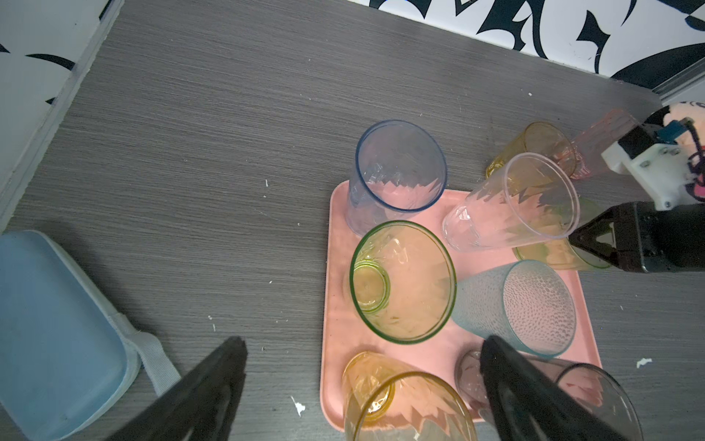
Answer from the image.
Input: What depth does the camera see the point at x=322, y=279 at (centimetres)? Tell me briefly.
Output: The point at x=322, y=279 appears at a camera distance of 30.5 cm.
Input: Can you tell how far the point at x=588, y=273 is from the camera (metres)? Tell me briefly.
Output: Measured from the camera, the point at x=588, y=273 is 0.396 m away.
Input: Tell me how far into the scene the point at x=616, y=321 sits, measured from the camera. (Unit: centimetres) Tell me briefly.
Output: The point at x=616, y=321 lies at roughly 38.1 cm from the camera.
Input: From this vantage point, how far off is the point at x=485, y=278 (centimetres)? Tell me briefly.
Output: The point at x=485, y=278 has a depth from the camera of 25.3 cm.
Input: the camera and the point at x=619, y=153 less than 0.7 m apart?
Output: Yes.
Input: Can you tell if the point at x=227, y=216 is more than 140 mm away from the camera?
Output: Yes.
